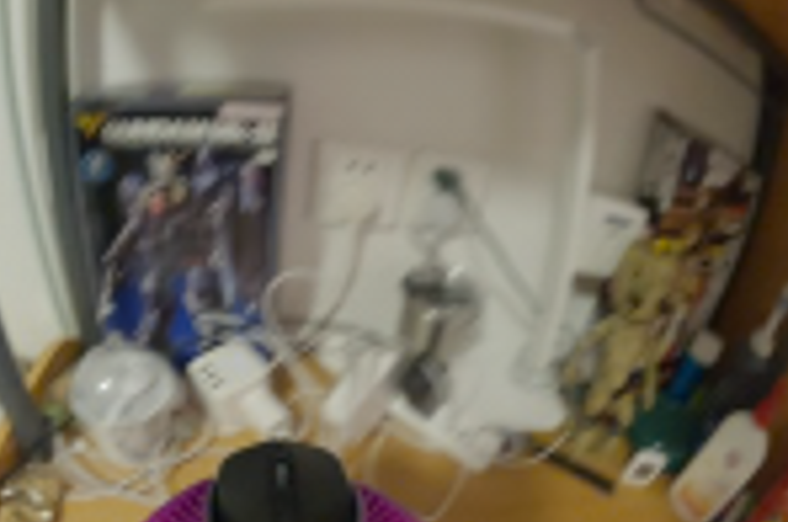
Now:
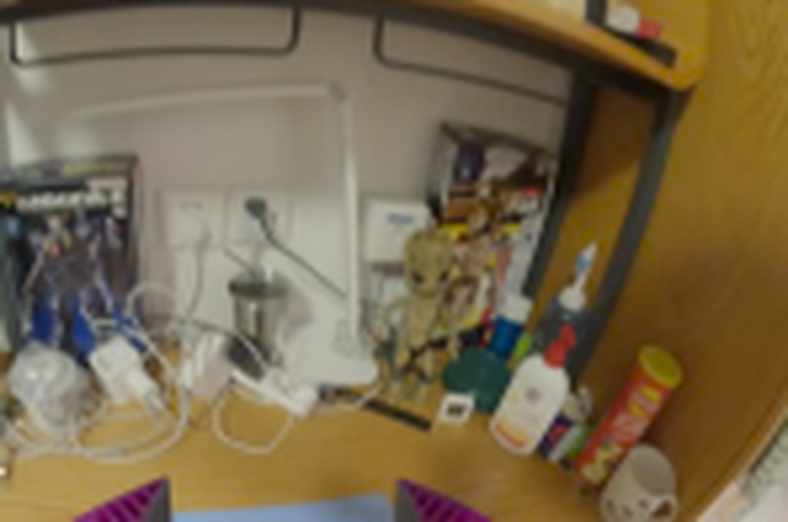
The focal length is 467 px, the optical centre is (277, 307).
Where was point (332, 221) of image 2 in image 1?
[541, 212]
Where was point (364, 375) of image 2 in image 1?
[548, 419]
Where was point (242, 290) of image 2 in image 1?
[420, 291]
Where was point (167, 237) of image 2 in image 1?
[319, 207]
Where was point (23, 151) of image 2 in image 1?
[123, 68]
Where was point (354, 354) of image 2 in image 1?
[538, 390]
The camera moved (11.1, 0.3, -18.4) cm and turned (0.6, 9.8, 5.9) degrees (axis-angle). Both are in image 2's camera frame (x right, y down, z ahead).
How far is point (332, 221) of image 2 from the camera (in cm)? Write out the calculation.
In image 1: (541, 212)
Lens distortion: too large to triangulate
Depth by eye ≈ 68.5 cm
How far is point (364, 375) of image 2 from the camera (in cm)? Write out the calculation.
In image 1: (548, 419)
Lens distortion: too large to triangulate
Depth by eye ≈ 69.6 cm
